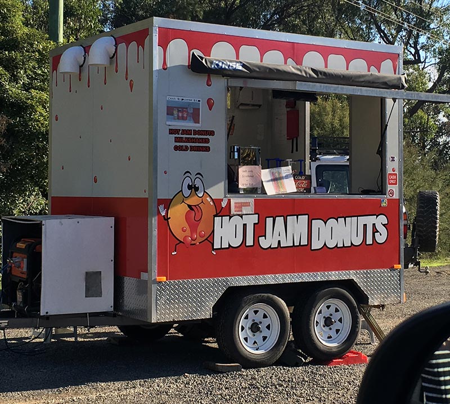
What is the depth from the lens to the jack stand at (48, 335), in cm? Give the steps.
Edges: (48, 328), (47, 343)
True size across the view: about 17.7 cm
Size in the image = sqrt((48 - 47)^2 + (343 - 328)^2) = 15 px
Focal length: about 760 px
Depth = focal length * true size / size in the image = 760 * 17.7 / 15 = 896.8 cm
